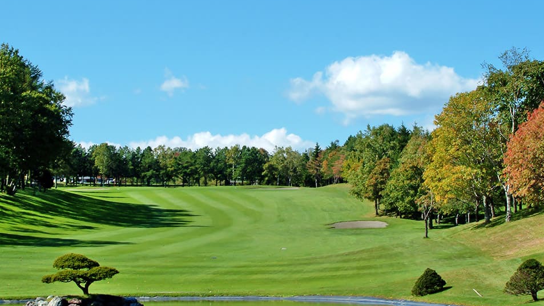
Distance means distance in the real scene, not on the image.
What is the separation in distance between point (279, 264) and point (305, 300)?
16.2 m

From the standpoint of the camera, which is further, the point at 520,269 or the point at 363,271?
the point at 363,271

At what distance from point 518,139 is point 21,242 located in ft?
170

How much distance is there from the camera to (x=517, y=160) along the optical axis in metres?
67.0

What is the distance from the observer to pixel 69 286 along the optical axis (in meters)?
58.2

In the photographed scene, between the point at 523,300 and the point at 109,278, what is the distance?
30.7 meters

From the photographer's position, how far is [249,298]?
53.0 m

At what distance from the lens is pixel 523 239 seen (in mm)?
72528

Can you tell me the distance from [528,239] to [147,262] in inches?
1446

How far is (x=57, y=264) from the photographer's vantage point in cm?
4878

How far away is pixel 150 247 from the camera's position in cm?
8066

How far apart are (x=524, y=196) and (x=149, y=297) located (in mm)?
35249

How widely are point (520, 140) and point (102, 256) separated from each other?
4074 centimetres

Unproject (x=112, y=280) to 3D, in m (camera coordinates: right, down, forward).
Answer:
(-12.70, 10.26, 61.09)

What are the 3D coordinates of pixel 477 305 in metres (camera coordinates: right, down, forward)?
(12.63, 9.34, 44.93)

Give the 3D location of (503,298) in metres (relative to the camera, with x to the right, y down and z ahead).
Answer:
(14.60, 9.17, 46.07)

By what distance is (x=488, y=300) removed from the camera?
1806 inches

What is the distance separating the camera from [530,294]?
45.8 metres

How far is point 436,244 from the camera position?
7702 cm
